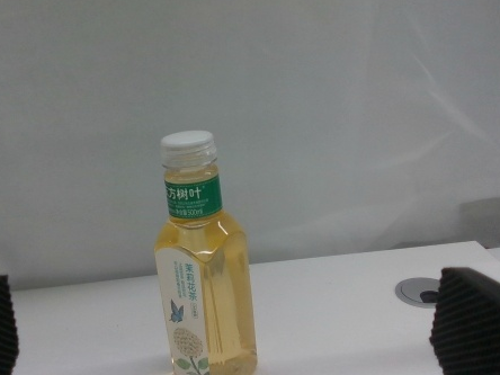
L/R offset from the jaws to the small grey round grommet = 202 mm to the right.
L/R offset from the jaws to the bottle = 10 mm to the left.
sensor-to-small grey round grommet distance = 508 mm.
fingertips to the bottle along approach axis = 216 mm.
